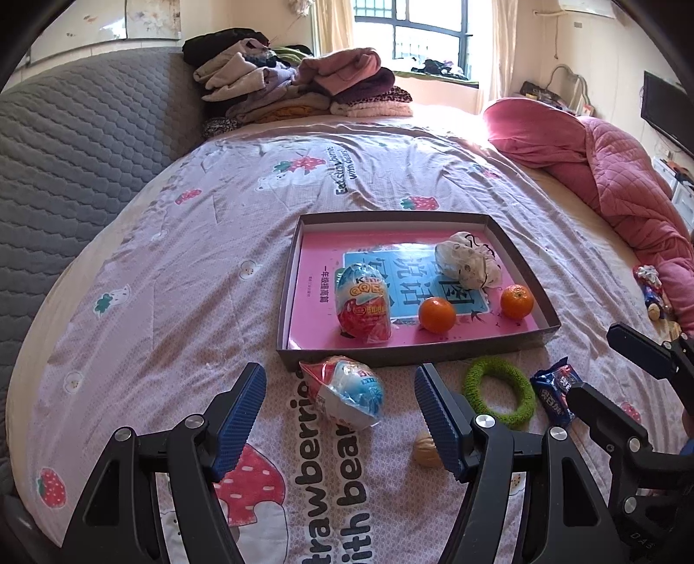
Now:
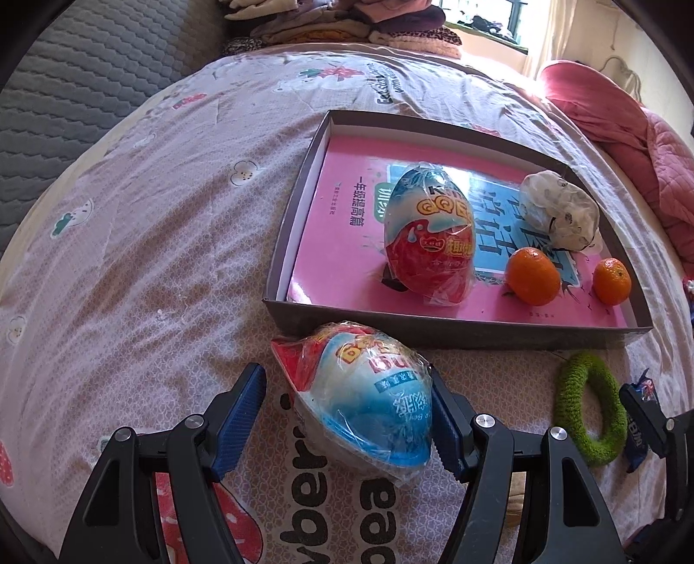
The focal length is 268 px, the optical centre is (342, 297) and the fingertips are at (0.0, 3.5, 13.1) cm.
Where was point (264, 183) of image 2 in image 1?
[263, 277]
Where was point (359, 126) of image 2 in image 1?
[322, 224]
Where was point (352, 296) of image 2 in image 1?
[325, 342]
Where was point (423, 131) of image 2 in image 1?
[369, 219]
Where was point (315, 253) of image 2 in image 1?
[300, 321]
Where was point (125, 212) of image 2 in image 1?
[162, 298]
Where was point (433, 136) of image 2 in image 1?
[376, 222]
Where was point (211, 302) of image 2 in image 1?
[243, 355]
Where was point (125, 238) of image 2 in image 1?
[170, 317]
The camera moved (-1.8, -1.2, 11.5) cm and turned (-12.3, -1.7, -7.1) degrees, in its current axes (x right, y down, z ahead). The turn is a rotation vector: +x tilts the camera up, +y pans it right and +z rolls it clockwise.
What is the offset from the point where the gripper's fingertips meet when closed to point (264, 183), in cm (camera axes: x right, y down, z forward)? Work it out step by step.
Match in image 1: (263, 277)
Lens distortion: too large to triangulate
Depth: about 20.0 cm
Right of the camera: about -6.5 cm
Down from the camera: about -9.4 cm
Offset = (right, down, depth) - fingertips = (-6.5, -9.4, 20.0) - (0.0, 3.5, 13.1) = (-6.5, -12.9, 6.9) cm
Would the fingertips close on that exact spot? no
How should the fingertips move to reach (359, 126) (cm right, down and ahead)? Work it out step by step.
Match in image 1: (322, 224)
Lens distortion: too large to triangulate
Depth: about 23.5 cm
Right of the camera: about 1.7 cm
Down from the camera: about -17.6 cm
Offset = (right, down, depth) - fingertips = (1.7, -17.6, 23.5) - (0.0, 3.5, 13.1) = (1.7, -21.1, 10.4) cm
Would the fingertips close on that exact spot? no
